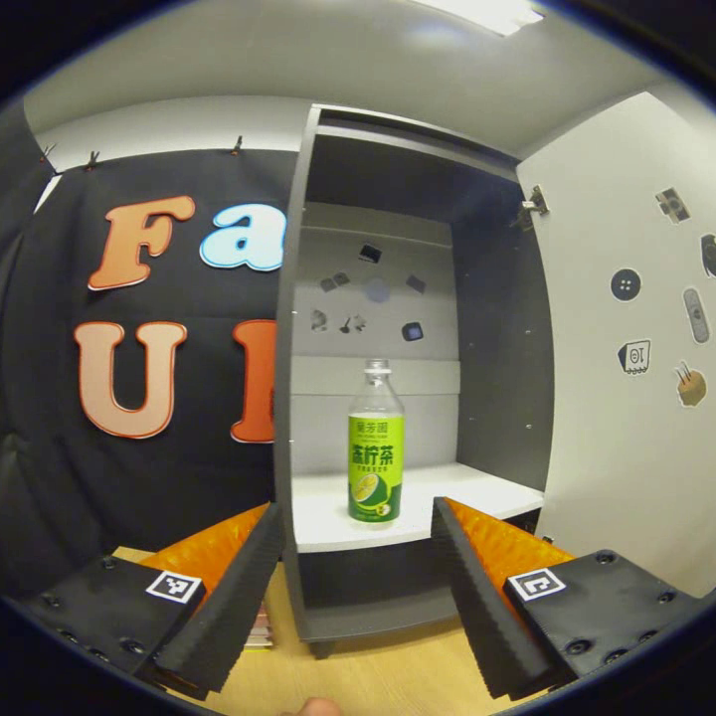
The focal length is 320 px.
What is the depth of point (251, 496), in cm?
66.3
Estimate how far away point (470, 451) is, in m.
0.57
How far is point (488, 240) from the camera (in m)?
0.53
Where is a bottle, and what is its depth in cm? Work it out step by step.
Pixel: (378, 414)
Endpoints: (349, 440), (403, 441)
Span in pixels = sqrt((403 - 349)**2 + (441 - 440)**2) = 54 px
Real span ~ 5.6 cm
Distance = focal length * real span / span in pixels = 320 * 5.6 / 54 = 33.2 cm
